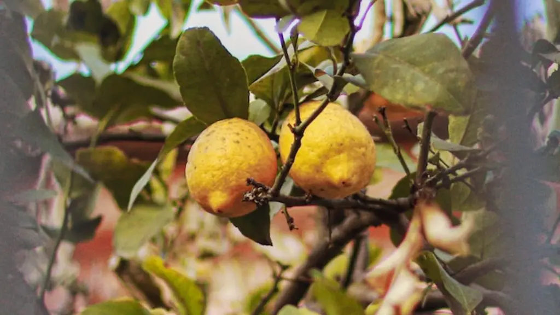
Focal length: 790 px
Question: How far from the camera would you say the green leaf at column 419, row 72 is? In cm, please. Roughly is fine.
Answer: 48 cm

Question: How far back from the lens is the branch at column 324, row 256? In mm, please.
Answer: 821 mm

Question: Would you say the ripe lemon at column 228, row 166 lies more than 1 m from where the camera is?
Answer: no

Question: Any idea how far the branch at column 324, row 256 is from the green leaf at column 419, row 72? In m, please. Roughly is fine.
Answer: 0.38 m

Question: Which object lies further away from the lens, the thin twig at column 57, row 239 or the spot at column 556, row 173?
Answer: the thin twig at column 57, row 239

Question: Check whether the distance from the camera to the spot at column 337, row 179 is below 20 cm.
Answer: no

